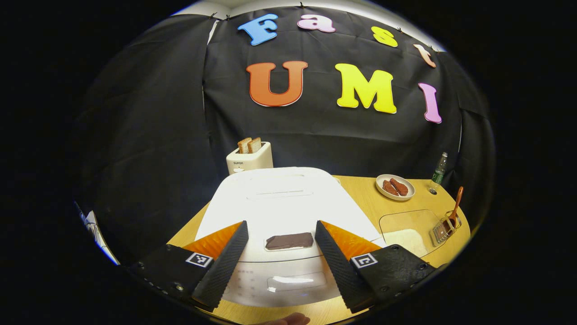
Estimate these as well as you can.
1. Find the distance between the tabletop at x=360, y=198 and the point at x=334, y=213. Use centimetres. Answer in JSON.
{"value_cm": 38.3}
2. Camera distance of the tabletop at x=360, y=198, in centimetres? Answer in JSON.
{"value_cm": 49.8}
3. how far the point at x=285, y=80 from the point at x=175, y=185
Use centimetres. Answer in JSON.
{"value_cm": 87.1}
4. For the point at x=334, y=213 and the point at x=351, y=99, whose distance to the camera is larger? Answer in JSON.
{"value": "point at x=351, y=99"}
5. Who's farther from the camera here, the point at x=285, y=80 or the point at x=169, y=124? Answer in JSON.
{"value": "point at x=285, y=80"}
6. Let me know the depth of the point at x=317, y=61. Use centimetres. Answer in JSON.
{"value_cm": 57.2}
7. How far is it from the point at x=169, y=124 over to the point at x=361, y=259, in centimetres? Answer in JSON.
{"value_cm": 82.2}
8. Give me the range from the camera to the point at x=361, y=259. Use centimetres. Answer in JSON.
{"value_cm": 6.4}
